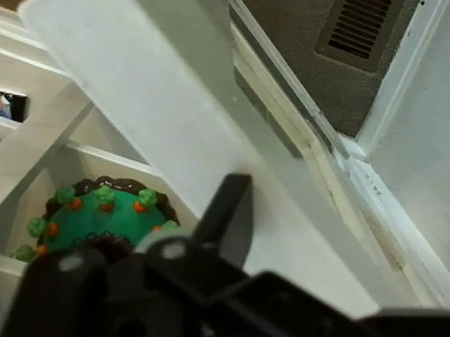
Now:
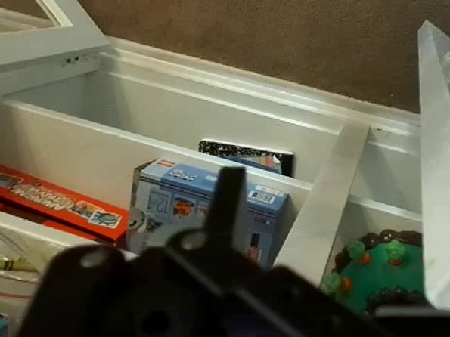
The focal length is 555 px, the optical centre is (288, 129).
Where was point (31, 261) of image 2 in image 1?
out of view
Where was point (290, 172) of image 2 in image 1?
[21, 116]
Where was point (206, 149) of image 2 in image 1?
out of view
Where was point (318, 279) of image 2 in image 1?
out of view
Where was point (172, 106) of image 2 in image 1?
out of view
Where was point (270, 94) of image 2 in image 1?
[5, 28]
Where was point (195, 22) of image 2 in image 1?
out of view
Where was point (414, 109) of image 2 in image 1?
hidden
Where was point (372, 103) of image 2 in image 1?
hidden
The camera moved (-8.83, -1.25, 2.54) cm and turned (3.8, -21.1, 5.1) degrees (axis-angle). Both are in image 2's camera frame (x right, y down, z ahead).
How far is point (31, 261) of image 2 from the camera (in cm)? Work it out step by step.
Match in image 1: out of view, so can't triangulate
Depth ≈ 43.0 cm
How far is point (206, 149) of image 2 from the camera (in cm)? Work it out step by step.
Match in image 1: out of view, so can't triangulate
Depth ≈ 108.3 cm
